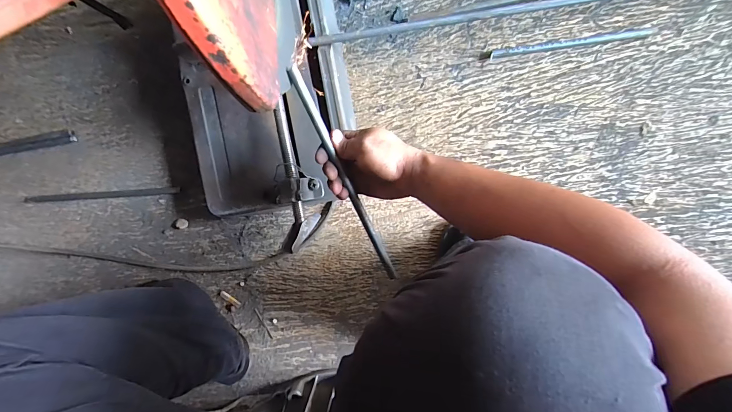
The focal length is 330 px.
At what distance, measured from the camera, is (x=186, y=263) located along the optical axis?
2.007ft

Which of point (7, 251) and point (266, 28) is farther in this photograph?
point (7, 251)

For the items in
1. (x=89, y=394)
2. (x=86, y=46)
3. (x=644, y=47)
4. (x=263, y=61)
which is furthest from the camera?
(x=86, y=46)

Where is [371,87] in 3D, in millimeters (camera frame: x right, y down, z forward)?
(9, -205, 565)

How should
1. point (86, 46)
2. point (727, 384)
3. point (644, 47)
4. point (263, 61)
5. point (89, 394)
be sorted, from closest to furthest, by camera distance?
point (727, 384), point (263, 61), point (89, 394), point (644, 47), point (86, 46)

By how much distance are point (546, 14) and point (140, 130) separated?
732mm

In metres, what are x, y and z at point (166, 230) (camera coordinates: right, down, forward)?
(-0.372, 0.046, 0.609)

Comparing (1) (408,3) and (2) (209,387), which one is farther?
(2) (209,387)

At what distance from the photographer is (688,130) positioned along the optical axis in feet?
1.725

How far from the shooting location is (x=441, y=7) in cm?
54.8

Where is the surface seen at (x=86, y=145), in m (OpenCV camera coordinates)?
(-0.516, -0.112, 0.604)

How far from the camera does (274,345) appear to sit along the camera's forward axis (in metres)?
0.605

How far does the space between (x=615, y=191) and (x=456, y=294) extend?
20.78 inches

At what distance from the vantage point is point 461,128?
55.6 centimetres

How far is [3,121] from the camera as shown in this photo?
0.611m

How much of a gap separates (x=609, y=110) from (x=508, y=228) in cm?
40.9

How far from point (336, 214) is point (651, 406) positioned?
1.588 ft

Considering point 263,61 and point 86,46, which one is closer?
point 263,61

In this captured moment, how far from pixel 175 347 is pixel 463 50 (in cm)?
61.8

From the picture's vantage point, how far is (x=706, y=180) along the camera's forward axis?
20.68 inches

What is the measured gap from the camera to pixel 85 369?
286mm

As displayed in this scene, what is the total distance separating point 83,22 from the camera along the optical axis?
1.975 ft

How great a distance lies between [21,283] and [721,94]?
50.22 inches
